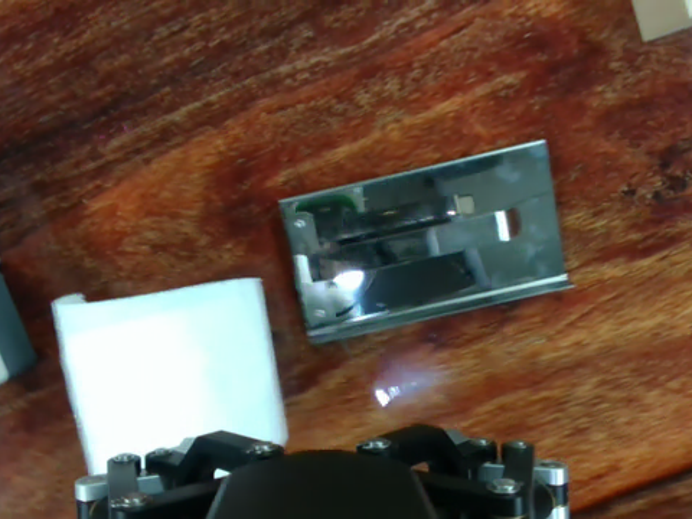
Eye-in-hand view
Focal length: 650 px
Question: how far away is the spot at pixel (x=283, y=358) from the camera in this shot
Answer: Close to 45.8 centimeters.

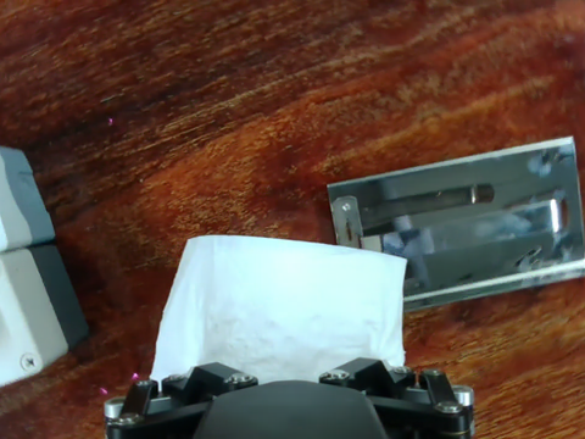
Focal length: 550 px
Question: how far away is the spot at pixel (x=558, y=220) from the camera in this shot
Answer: Close to 40.5 centimeters.

